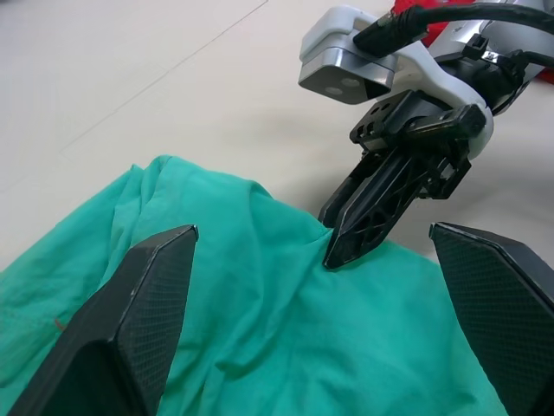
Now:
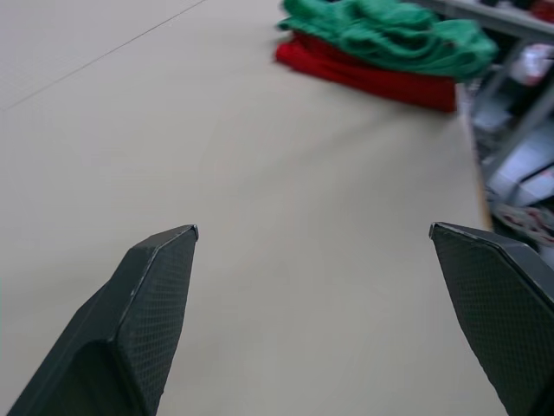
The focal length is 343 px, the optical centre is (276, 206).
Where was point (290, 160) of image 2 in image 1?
hidden
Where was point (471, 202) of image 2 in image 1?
out of view
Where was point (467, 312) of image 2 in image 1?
on the gripper
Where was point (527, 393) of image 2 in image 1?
on the gripper
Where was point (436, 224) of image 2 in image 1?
on the gripper
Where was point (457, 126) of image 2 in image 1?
out of view
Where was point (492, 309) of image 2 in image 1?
on the gripper
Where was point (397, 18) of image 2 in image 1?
out of view
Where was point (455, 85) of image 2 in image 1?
out of view
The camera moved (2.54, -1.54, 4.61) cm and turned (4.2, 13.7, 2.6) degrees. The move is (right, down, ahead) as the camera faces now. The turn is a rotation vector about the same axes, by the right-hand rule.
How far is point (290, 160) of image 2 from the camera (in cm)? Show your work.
In image 1: hidden, so can't triangulate
Depth ≈ 26.1 cm
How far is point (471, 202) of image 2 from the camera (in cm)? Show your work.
In image 1: out of view, so can't triangulate
Depth ≈ 26.9 cm
